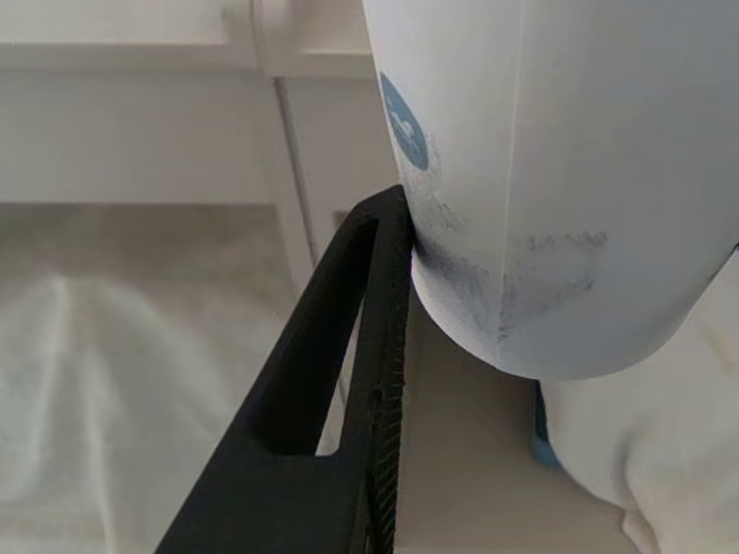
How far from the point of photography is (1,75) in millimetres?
436

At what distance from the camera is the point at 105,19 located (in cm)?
43.0

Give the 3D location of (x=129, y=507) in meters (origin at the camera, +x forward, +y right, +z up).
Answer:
(0.756, -0.204, -0.202)

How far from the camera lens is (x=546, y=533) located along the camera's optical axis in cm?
72.0

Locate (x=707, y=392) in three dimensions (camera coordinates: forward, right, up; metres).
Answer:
(0.642, 0.285, -0.098)

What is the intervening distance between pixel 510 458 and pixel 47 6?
54.9cm

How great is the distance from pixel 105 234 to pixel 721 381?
0.543 m

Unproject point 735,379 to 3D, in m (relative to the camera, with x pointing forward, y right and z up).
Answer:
(0.630, 0.305, -0.086)

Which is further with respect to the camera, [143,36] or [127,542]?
[127,542]

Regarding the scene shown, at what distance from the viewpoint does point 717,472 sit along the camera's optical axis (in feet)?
2.198

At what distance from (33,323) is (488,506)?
1.398 ft

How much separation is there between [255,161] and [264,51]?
7.5 cm

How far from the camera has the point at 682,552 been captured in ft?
2.203

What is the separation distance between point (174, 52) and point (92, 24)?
49 millimetres

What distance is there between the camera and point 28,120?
0.454 meters

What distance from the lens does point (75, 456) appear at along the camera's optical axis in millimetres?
759

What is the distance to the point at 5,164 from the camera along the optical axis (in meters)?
0.479

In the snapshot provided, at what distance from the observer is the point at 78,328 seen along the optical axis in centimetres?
72.0

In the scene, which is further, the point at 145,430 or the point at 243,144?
the point at 145,430

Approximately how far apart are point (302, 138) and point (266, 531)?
1.246 ft
